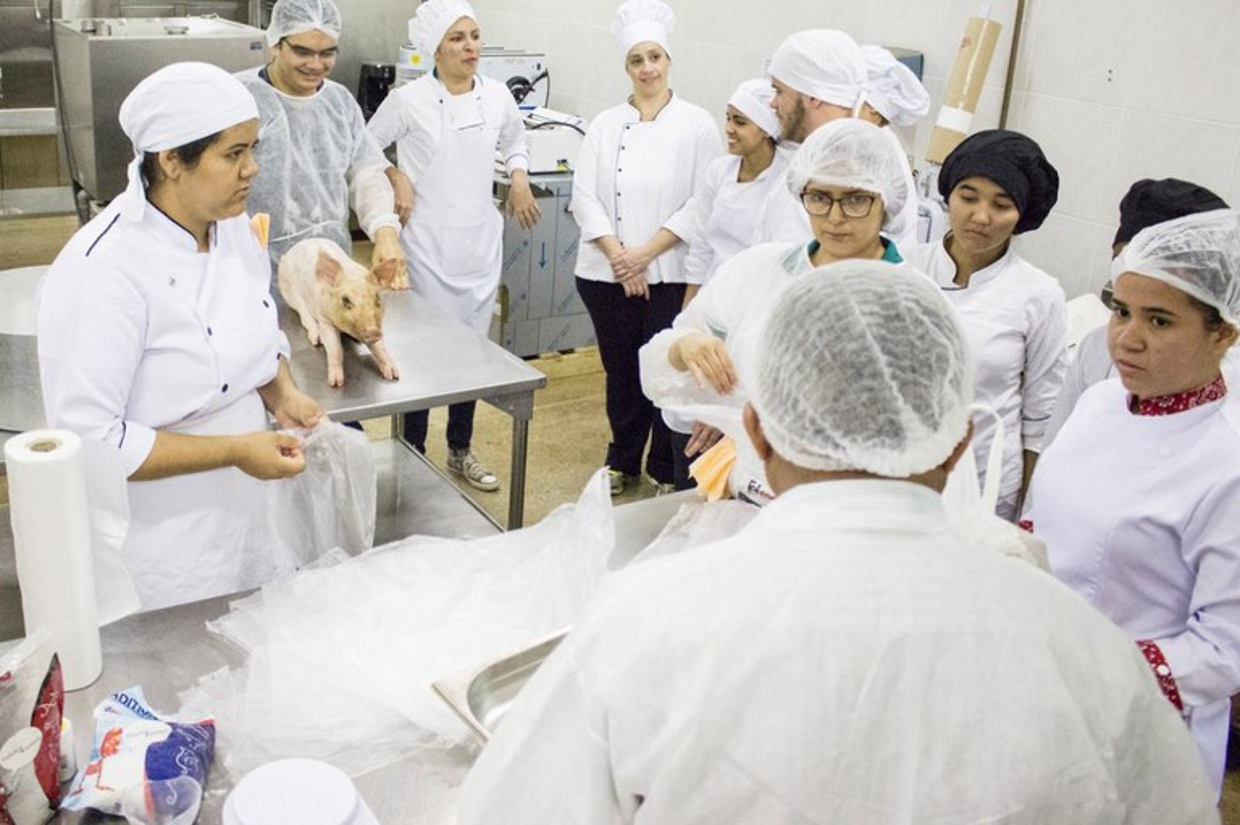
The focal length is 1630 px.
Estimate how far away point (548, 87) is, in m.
6.64
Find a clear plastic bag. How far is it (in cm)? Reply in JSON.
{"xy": [326, 496], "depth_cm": 322.7}
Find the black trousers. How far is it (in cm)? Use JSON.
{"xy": [627, 373], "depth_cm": 497.3}
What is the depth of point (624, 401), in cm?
497.3
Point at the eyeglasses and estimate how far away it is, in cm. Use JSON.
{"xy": [845, 202], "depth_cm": 315.6}
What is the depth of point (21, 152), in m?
6.81
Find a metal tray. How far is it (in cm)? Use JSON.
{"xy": [493, 685], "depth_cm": 259.9}
